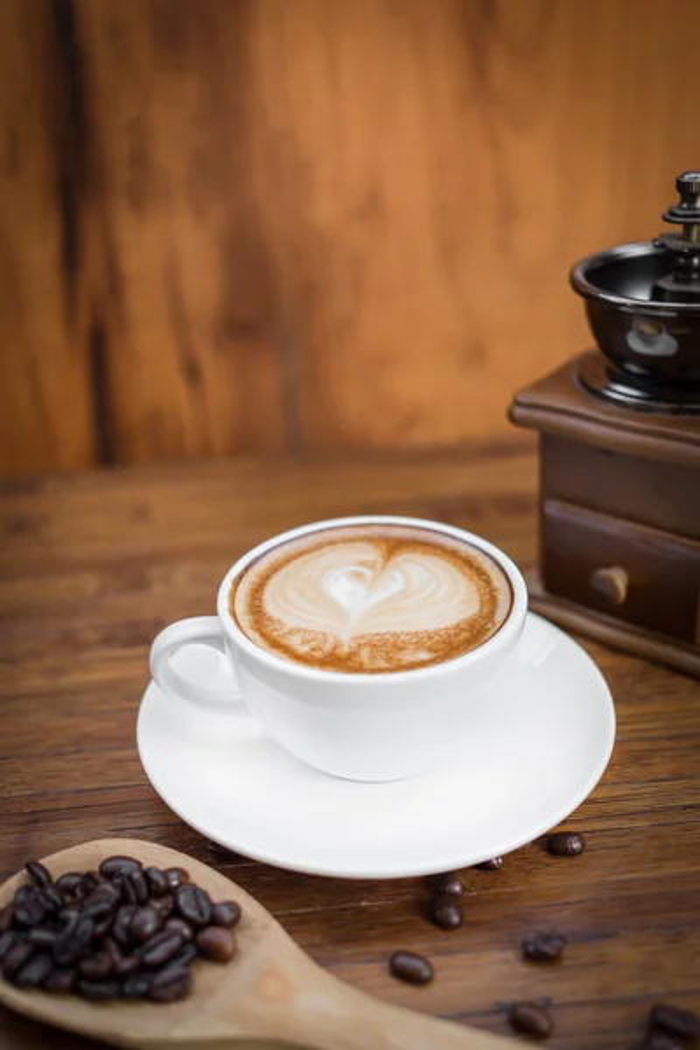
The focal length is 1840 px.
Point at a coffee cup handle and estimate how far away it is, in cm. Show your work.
Position in the image: (179, 641)
Edges: (175, 623), (209, 706)
Size in pixels = sqrt((209 - 175)^2 + (706 - 623)^2) = 90 px
Real size ≈ 2.9 cm
Depth = focal length * real size / size in pixels = 1840 * 2.9 / 90 = 59.3 cm
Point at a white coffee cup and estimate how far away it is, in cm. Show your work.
Position in the image: (343, 699)
Edges: (151, 667), (480, 692)
Size in pixels = sqrt((480 - 151)^2 + (692 - 667)^2) = 330 px
Real size ≈ 10.5 cm
Depth = focal length * real size / size in pixels = 1840 * 10.5 / 330 = 58.5 cm
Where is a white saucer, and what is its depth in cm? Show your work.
Position in the image: (396, 816)
Edges: (161, 795), (609, 749)
Size in pixels = sqrt((609 - 161)^2 + (795 - 749)^2) = 450 px
Real size ≈ 14.6 cm
Depth = focal length * real size / size in pixels = 1840 * 14.6 / 450 = 59.7 cm
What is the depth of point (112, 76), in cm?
78.8
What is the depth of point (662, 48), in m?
0.794
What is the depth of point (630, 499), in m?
0.671
